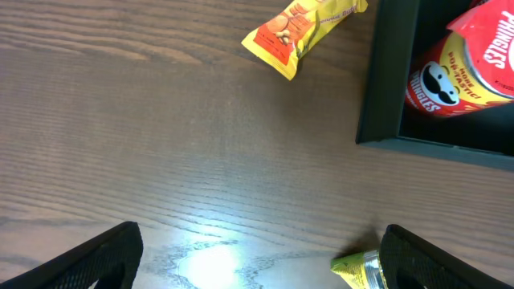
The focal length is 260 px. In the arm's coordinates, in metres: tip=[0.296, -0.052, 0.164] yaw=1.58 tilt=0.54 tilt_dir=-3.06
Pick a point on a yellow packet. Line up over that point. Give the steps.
Yellow packet: pixel (281, 41)
Where the gripper would land: (265, 190)
Error right in the image ~ 0.015 m
Error up in the image ~ 0.146 m
Image right, in the arm's axes = (cos(yaw), sin(yaw)) = (cos(1.58), sin(1.58)) = (-0.009, 1.000)
Image up, in the arm's axes = (-sin(yaw), cos(yaw)) = (-1.000, -0.009)
Move = error right * image right + error up * image up = 0.015 * (-0.009, 1.000) + 0.146 * (-1.000, -0.009) = (-0.146, 0.014) m
Goal = tip + move = (0.296, -0.052) + (-0.146, 0.014) = (0.150, -0.038) m
Distance to move = sqrt((-0.146)**2 + 0.014**2) = 0.147 m
Lined up to begin with (within 0.02 m)? 0.147 >= 0.02, so no
